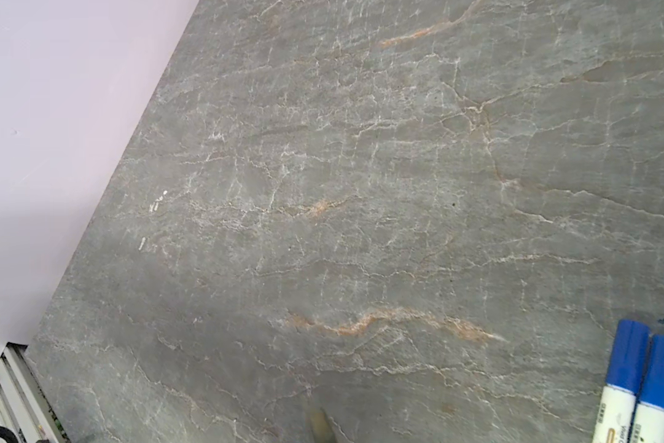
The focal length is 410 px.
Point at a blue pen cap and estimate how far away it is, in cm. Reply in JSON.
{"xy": [627, 359], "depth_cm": 21.6}
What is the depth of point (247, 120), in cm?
49.6
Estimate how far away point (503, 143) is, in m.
0.304
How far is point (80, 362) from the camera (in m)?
0.528
